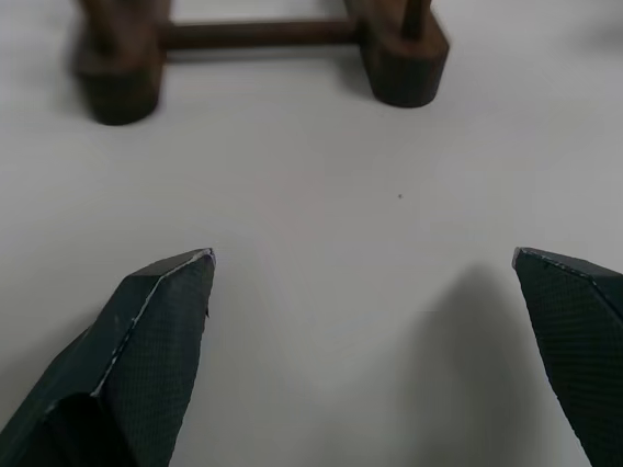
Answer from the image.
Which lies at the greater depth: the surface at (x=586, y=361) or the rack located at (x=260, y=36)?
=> The rack located at (x=260, y=36)
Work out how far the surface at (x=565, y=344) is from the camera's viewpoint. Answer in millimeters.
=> Around 80 millimeters
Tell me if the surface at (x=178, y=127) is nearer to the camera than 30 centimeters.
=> Yes
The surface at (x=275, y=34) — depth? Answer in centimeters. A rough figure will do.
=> Around 16 centimeters
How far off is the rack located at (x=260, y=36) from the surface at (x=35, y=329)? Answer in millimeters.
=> Around 122 millimeters
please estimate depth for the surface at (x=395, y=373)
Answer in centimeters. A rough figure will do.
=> Around 10 centimeters
